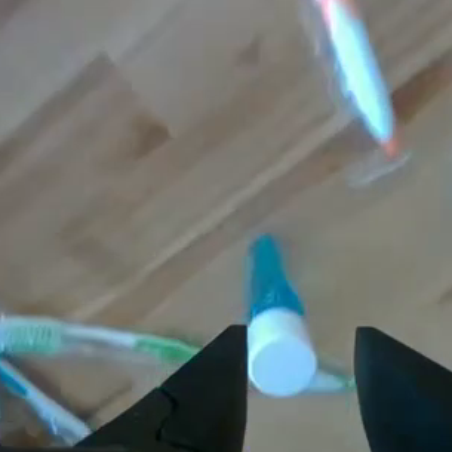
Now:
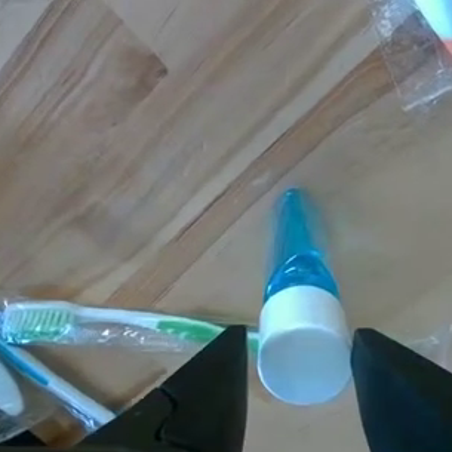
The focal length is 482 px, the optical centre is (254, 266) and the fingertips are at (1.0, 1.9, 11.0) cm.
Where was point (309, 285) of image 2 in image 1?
[286, 307]
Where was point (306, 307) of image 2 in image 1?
[286, 323]
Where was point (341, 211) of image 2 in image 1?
[299, 256]
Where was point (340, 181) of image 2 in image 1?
[299, 233]
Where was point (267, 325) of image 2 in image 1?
[255, 335]
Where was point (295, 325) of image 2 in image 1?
[278, 336]
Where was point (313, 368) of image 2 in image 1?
[293, 368]
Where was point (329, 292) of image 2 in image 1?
[300, 315]
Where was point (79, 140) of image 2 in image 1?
[86, 183]
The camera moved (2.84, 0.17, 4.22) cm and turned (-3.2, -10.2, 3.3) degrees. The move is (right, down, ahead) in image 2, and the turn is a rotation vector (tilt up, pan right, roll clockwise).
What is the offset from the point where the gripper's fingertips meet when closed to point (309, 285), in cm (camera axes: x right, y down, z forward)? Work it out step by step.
Same point in image 1: (286, 307)
Lens distortion: small
Corrected for the turn = (286, 307) rotated by (3.2, 10.2, -3.3) degrees = (376, 276)
Parallax in x = 376 - 309 = 67 px
Pixels from centre = 376 - 254 = 122 px
Depth = (focal length * move right - pixels from centre * move ahead) / parallax = (482 * 2.84 - 122 * 4.22) / 67 = (1368.88 - 514.84) / 67 = 854.04 / 67 = 12.7 cm
Right of the camera = (x - centre x) * depth / focal length = (309 - 254) * 12.7 / 482 = 1.4 cm
Down from the camera = (y - centre y) * depth / focal length = (285 - 266) * 12.7 / 482 = 0.5 cm
From the fingertips = (right, down, depth) - fingertips = (1.4, 0.5, 12.7) - (1.0, 1.9, 11.0) = (0.4, -1.4, 1.7) cm
Between the fingers? no
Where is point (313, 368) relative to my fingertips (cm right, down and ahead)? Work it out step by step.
Same point in image 1: (293, 368)
Lens distortion: small
Corrected for the turn = (293, 368) rotated by (3.2, 10.2, -3.3) degrees = (386, 338)
Parallax in x = 386 - 313 = 73 px
Pixels from centre = 386 - 254 = 132 px
Depth = (focal length * move right - pixels from centre * move ahead) / parallax = (482 * 2.84 - 132 * 4.22) / 73 = (1368.88 - 557.04) / 73 = 811.84 / 73 = 11.1 cm
Right of the camera = (x - centre x) * depth / focal length = (313 - 254) * 11.1 / 482 = 1.4 cm
Down from the camera = (y - centre y) * depth / focal length = (368 - 266) * 11.1 / 482 = 2.3 cm
From the fingertips = (right, down, depth) - fingertips = (1.4, 2.3, 11.1) - (1.0, 1.9, 11.0) = (0.4, 0.4, 0.1) cm
Between the fingers? yes
